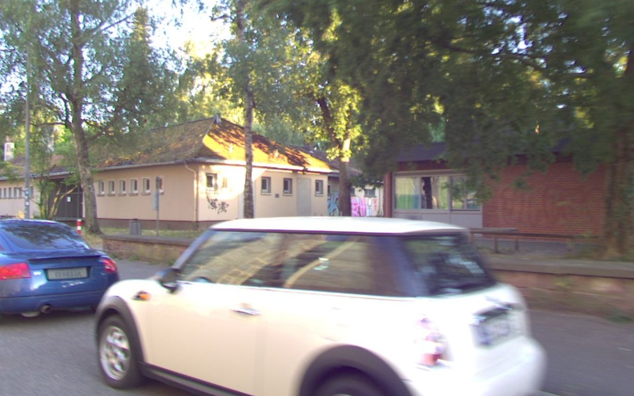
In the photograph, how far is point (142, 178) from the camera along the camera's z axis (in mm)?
26743

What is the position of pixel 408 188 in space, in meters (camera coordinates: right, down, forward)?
(4.13, -0.44, 23.79)

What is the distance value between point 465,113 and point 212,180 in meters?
14.9

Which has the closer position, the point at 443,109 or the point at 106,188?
the point at 443,109

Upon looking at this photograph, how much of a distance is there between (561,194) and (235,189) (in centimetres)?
1421

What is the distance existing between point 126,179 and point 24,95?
9995mm

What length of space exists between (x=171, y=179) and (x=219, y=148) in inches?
107

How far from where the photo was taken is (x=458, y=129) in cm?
1366

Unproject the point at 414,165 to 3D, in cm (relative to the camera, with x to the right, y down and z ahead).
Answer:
(192, -63, 1034)

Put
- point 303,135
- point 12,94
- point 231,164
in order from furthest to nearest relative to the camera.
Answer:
point 303,135 > point 231,164 > point 12,94

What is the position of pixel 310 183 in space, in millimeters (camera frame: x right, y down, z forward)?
(-379, -817, 29287)

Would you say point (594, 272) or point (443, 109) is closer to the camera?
point (594, 272)

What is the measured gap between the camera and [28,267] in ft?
20.8

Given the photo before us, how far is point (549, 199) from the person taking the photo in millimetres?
19453

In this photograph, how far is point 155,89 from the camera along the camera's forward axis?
17166 mm

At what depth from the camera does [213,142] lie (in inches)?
1029

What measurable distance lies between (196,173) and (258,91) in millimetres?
9467

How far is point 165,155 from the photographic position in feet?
86.2

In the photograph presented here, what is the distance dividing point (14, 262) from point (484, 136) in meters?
12.1

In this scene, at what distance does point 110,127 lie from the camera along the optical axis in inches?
702

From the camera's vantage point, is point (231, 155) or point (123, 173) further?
point (123, 173)

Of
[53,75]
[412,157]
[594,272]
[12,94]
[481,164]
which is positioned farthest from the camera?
[12,94]

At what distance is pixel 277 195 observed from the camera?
27392 mm
